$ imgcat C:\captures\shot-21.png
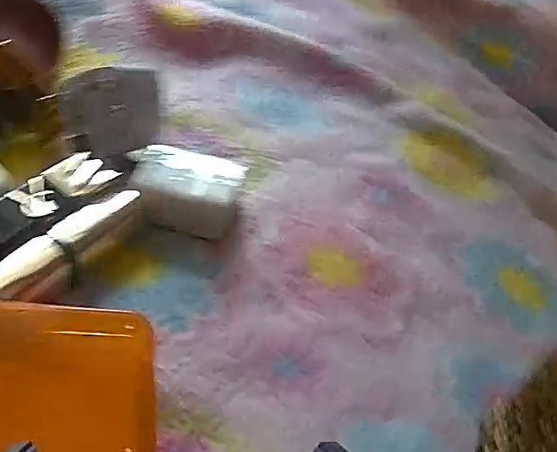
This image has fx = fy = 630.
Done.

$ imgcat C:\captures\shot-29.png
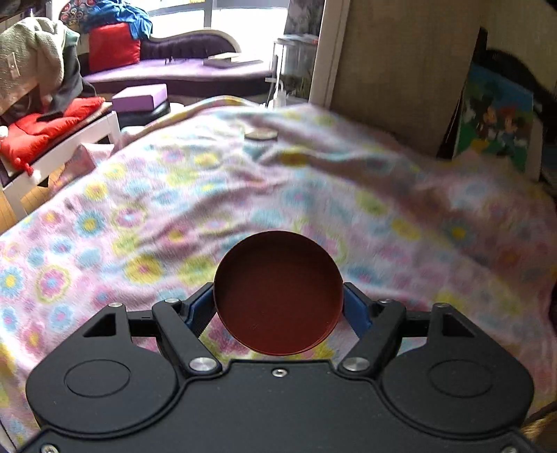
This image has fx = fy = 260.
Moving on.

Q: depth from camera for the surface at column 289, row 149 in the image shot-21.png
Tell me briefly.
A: 309 millimetres or so.
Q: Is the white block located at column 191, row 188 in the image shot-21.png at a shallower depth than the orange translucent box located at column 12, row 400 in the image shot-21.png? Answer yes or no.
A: no
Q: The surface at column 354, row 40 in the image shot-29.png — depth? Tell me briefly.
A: Roughly 527 millimetres.
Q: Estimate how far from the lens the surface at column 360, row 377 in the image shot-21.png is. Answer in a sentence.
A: The camera is 233 millimetres from the surface at column 360, row 377 in the image shot-21.png.
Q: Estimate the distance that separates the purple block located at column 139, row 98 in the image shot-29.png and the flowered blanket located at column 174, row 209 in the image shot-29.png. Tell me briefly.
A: approx 790 millimetres
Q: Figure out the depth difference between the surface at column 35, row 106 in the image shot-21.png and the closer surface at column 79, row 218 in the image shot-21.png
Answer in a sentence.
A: The surface at column 35, row 106 in the image shot-21.png is farther by 35 millimetres.
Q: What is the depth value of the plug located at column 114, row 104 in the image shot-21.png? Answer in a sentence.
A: It's about 253 millimetres away.
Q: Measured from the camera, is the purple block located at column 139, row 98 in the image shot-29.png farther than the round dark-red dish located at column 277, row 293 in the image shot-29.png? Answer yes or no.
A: yes
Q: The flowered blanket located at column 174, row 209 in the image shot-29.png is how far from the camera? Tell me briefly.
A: Roughly 382 millimetres from the viewpoint.
